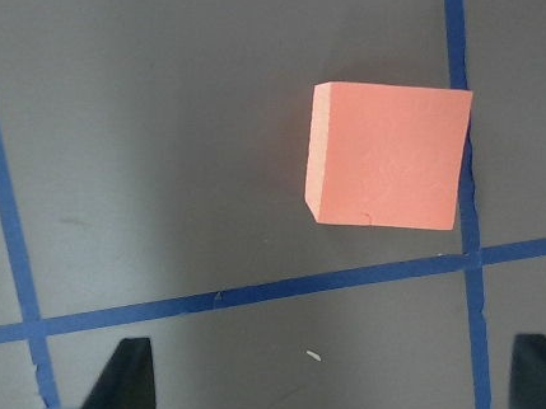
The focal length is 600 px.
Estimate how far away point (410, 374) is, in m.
0.339
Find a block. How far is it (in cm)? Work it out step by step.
Position in the image: (386, 144)
Edges: (382, 225), (393, 85)
Apparent size = sqrt((393 - 382)^2 + (225 - 85)^2) = 140 px
Physical size: about 6.0 cm
Distance from the camera = focal length * physical size / apparent size = 600 * 6.0 / 140 = 25.7 cm
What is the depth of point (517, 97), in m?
0.314
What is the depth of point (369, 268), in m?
0.327
